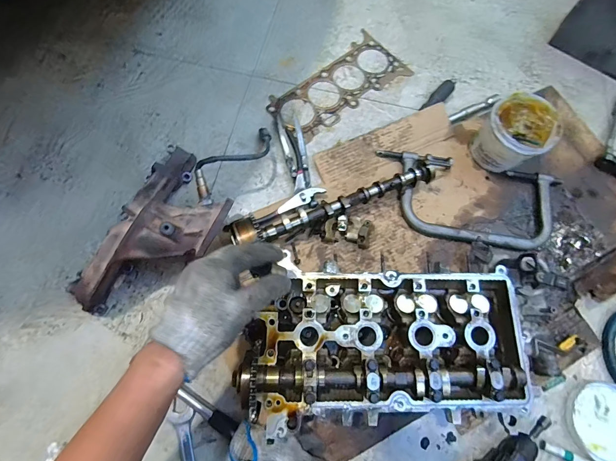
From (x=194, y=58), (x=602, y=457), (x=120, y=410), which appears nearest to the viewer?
(x=120, y=410)

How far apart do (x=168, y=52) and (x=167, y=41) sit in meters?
0.034

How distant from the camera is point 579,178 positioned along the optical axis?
628 mm

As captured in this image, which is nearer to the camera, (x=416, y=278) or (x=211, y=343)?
(x=211, y=343)

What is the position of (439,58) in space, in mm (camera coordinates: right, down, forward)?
(312, -407, 727)

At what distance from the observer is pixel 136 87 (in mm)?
671

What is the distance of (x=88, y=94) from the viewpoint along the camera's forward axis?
0.667 metres

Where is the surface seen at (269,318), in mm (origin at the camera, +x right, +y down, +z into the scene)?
(-49, 115, 414)

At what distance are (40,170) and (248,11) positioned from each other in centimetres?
57.3

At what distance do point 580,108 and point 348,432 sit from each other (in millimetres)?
835

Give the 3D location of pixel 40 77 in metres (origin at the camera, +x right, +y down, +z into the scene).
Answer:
(-0.575, -0.330, 0.675)

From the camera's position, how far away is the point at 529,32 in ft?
2.473

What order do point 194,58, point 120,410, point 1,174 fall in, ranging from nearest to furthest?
point 120,410
point 1,174
point 194,58

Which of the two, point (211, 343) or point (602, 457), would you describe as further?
point (602, 457)

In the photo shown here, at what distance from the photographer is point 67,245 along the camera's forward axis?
55.8cm

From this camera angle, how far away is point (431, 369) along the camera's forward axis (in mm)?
383

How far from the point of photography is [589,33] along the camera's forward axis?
693 millimetres

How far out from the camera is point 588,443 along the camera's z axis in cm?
48.9

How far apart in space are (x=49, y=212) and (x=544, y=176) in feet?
3.082

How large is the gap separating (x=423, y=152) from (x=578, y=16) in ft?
1.646

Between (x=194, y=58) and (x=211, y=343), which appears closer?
(x=211, y=343)

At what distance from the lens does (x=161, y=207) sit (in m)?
0.473

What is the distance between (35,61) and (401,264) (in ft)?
2.876
